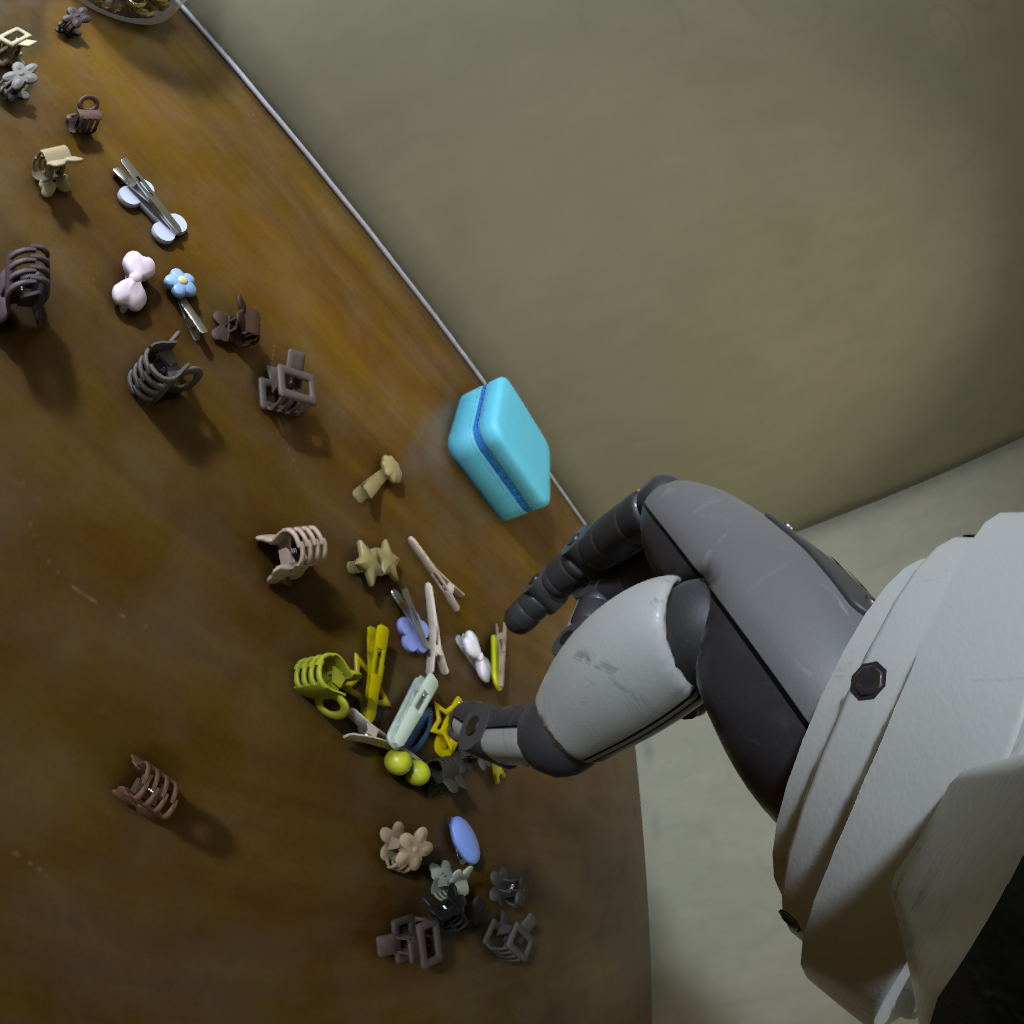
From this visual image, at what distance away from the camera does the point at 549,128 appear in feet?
1.02

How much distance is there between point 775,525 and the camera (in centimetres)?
8.1

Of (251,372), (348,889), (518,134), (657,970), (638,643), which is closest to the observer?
(638,643)

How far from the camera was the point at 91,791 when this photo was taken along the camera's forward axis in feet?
0.29

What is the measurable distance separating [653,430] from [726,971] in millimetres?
721

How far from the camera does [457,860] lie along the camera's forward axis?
0.718ft

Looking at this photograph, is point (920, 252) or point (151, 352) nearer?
point (151, 352)

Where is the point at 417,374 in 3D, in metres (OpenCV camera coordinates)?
(-0.077, -0.111, 0.378)

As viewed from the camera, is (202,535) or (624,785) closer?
(202,535)

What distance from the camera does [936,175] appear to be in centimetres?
27.5

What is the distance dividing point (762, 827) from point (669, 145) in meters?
0.77

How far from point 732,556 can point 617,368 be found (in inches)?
18.12

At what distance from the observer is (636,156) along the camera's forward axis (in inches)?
12.83

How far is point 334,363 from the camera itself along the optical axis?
28.0 cm

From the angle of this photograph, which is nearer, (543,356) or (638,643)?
(638,643)

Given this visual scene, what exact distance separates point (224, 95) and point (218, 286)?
209mm

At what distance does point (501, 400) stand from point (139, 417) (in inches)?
11.26

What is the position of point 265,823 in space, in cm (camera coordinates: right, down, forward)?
(-9.2, 11.6, 13.9)

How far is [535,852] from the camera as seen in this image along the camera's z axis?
28.6 centimetres

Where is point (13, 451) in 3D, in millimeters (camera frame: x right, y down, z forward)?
(-161, -20, 96)

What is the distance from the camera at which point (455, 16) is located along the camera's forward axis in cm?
23.2

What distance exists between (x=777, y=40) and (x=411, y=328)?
16.69 inches

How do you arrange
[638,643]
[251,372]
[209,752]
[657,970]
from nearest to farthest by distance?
[638,643]
[209,752]
[251,372]
[657,970]
